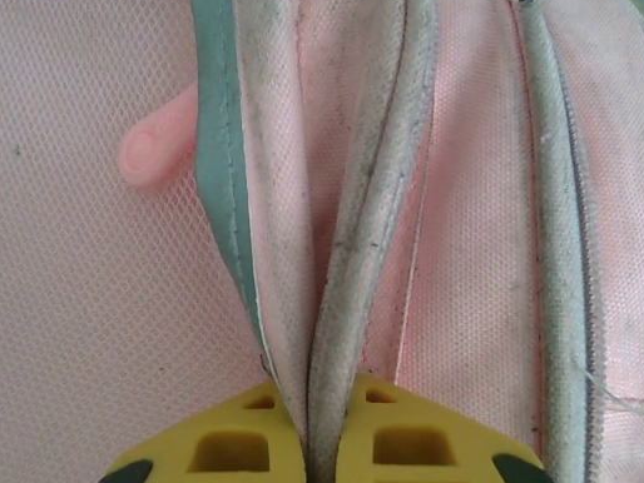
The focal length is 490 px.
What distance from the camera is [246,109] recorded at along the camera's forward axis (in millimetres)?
82

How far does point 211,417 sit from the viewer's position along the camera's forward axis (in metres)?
0.075

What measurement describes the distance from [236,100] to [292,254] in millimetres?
28

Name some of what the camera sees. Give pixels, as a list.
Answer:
- backpack [43,298]

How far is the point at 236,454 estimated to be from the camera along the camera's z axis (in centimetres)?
7.3

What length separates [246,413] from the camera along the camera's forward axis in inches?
2.99

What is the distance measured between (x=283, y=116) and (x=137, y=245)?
48mm

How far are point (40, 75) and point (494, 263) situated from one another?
111 millimetres

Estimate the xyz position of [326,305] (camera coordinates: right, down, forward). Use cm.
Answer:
(0.1, 1.0, 7.9)

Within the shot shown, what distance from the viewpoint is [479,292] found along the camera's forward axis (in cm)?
10.6

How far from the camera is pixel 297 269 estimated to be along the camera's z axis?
0.083 meters

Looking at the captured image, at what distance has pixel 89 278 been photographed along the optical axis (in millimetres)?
110

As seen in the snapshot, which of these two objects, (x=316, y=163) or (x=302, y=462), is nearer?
(x=302, y=462)

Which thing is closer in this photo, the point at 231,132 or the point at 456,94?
the point at 231,132

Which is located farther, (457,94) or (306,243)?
(457,94)

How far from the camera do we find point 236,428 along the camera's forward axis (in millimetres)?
72

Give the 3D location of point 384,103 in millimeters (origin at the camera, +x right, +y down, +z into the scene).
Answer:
(11, -24, 83)
